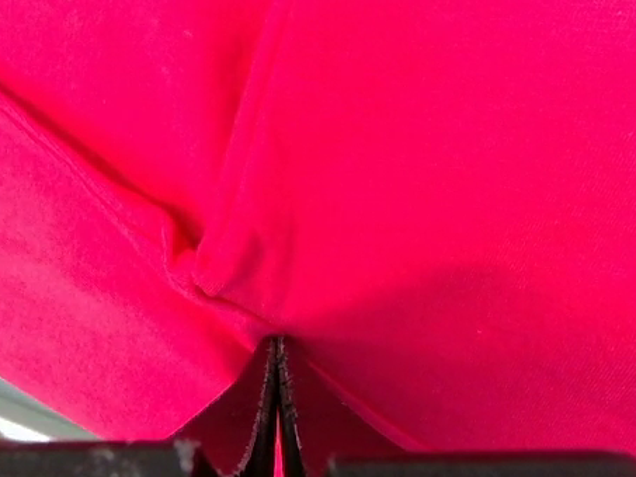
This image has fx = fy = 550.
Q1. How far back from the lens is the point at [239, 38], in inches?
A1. 4.6

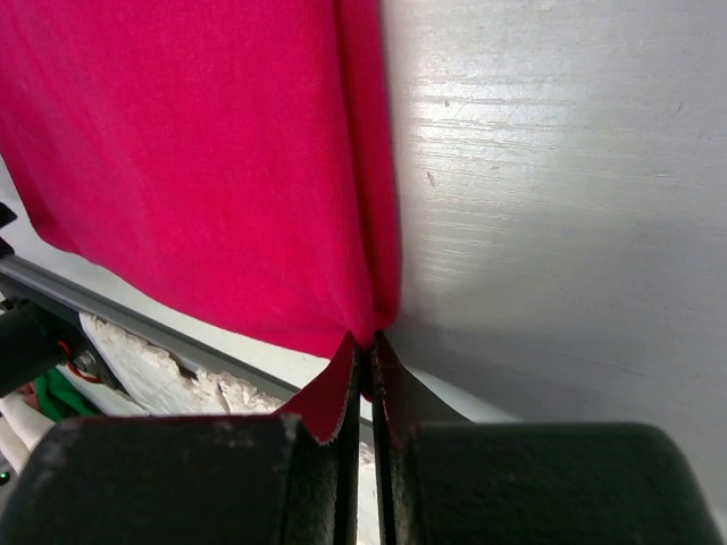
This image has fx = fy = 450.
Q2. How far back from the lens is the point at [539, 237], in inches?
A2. 3.8

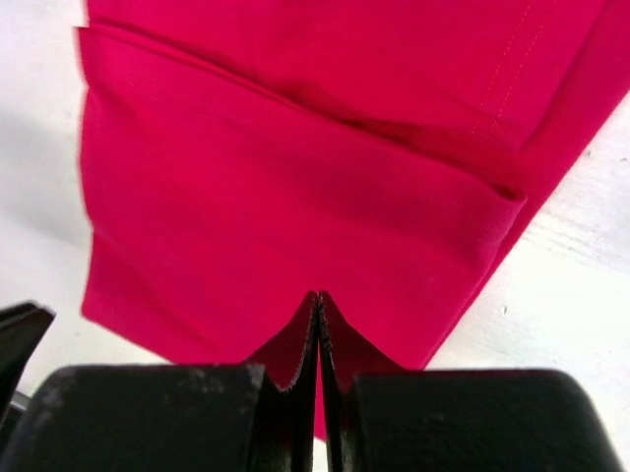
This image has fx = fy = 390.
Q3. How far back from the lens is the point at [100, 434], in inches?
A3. 1.2

